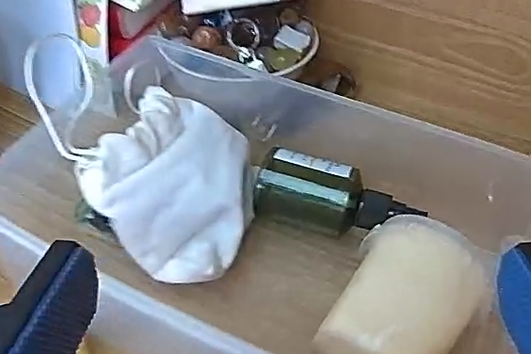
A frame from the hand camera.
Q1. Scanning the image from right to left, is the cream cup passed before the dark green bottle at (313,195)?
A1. Yes.

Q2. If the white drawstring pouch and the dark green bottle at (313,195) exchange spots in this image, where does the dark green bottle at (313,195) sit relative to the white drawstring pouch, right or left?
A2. Left.

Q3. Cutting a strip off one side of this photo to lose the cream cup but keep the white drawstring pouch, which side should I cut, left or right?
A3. Right.

